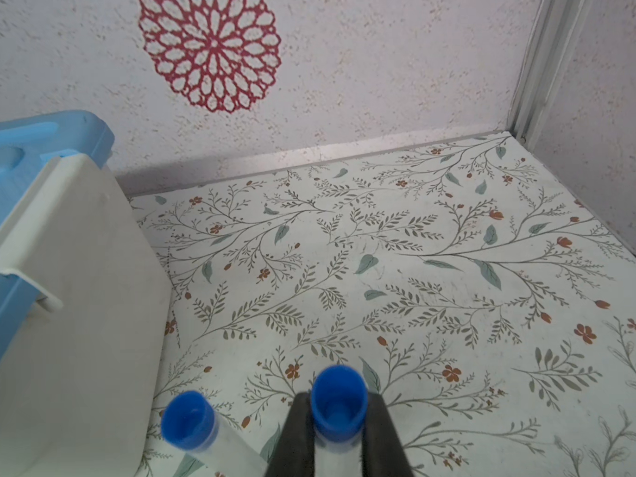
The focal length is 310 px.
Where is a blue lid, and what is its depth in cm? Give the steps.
Location: (340, 389)
Endpoints: (311, 403), (367, 403)
Apparent size = 367 - 311 = 56 px
Real size ≈ 1.5 cm
Distance from the camera = focal length · real size / apparent size = 310 · 1.5 / 56 = 8.3 cm
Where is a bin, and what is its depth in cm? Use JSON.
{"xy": [34, 283], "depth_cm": 14.5}
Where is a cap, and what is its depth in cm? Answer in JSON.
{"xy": [189, 429], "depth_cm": 11.4}
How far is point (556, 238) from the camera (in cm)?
35.1
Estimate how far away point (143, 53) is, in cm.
39.8
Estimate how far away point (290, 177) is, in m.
0.473
